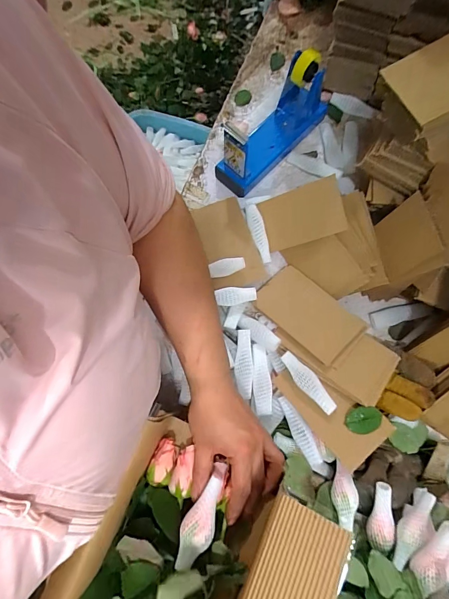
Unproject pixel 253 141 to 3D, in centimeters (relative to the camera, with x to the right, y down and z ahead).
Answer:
(4.7, -26.0, 55.4)

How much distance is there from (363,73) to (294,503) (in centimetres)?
61.1

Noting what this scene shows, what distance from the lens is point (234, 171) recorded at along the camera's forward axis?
0.53 metres

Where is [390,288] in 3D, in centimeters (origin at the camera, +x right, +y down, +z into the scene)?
(23.2, -1.6, 47.2)

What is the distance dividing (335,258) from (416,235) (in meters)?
0.10

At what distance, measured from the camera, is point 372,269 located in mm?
467

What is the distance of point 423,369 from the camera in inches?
17.43

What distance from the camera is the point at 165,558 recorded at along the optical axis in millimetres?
314

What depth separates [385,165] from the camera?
45.1 centimetres

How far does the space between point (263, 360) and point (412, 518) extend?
24.4 cm

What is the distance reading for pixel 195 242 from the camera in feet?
1.15

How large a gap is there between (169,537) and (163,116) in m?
1.39

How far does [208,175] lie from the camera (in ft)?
1.89

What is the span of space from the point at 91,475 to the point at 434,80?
0.49 metres

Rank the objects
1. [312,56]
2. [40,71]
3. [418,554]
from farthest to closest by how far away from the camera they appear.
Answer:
[312,56], [418,554], [40,71]

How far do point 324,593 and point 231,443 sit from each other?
0.13 m

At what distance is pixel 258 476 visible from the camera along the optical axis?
0.35 meters

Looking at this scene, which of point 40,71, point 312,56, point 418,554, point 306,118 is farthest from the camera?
point 306,118

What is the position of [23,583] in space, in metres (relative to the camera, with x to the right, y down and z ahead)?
(-0.114, 0.160, 0.191)

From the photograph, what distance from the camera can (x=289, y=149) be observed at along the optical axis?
578 millimetres

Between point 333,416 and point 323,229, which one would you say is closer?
point 333,416

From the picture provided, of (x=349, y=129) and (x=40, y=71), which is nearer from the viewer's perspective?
(x=40, y=71)
